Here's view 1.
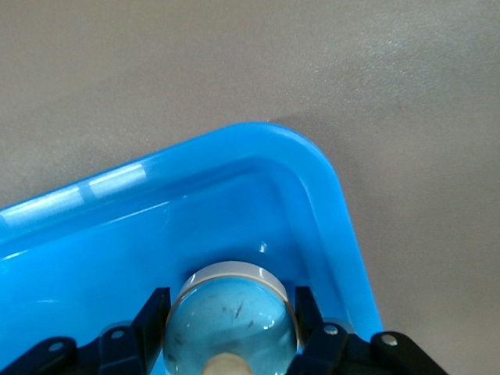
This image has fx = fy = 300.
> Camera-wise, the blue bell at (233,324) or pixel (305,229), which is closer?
The nearer one is the blue bell at (233,324).
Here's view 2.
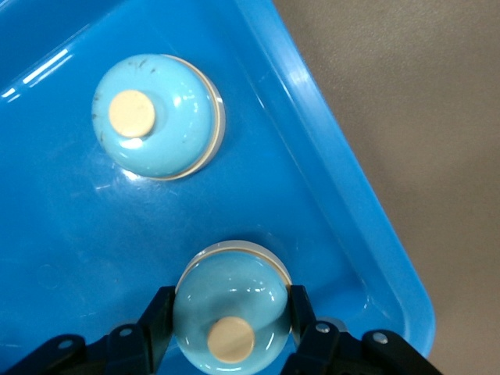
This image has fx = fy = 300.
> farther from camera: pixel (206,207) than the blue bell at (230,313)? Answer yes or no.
yes
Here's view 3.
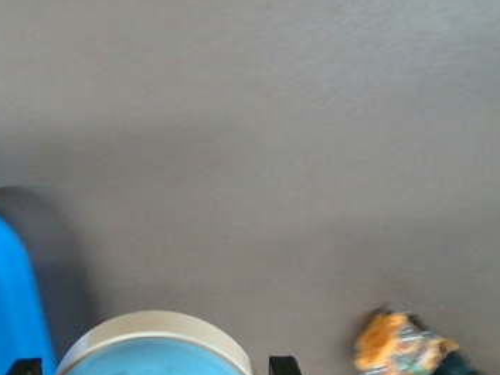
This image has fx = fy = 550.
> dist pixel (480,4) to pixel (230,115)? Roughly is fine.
The distance is about 5 in.
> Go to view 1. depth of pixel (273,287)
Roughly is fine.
I'd say 5 in.
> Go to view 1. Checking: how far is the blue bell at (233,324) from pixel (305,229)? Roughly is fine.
They're about 2 in apart.
